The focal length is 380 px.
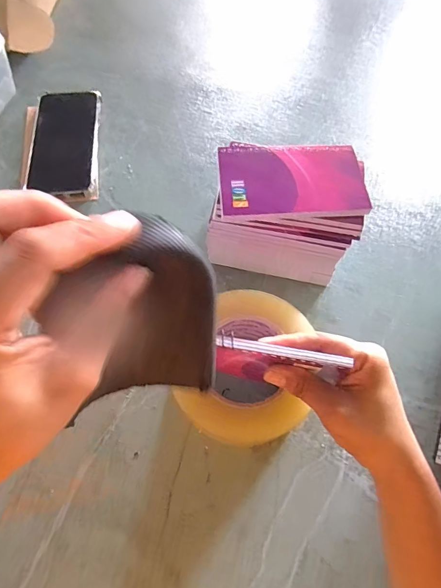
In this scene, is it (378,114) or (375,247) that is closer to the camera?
(375,247)

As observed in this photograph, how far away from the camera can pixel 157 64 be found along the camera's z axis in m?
0.58

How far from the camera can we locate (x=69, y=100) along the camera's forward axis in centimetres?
51.2

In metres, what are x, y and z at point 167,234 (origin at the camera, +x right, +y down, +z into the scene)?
(-0.024, -0.027, 0.174)

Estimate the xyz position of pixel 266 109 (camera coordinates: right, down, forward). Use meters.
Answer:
(0.064, -0.257, 0.536)

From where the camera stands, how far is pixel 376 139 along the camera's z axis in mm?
513

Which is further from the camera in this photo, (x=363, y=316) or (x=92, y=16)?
(x=92, y=16)

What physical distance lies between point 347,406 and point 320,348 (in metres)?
0.04

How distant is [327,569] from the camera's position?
0.993ft

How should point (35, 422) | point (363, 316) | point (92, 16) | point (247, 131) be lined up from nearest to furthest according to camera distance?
point (35, 422)
point (363, 316)
point (247, 131)
point (92, 16)

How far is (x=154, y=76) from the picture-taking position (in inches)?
22.18

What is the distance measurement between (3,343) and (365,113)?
1.856 ft

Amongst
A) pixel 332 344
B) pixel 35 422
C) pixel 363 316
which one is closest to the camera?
pixel 35 422

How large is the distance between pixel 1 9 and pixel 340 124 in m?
0.49

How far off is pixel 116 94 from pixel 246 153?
288 millimetres

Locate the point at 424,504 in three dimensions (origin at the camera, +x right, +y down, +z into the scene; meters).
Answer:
(0.128, 0.131, 0.235)

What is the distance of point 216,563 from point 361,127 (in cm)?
53.2

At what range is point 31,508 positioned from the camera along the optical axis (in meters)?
0.32

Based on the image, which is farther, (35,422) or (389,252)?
(389,252)

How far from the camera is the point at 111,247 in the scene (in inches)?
6.08

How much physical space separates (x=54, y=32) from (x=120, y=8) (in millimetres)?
160

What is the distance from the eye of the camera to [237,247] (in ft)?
1.33

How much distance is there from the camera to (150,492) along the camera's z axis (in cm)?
32.4
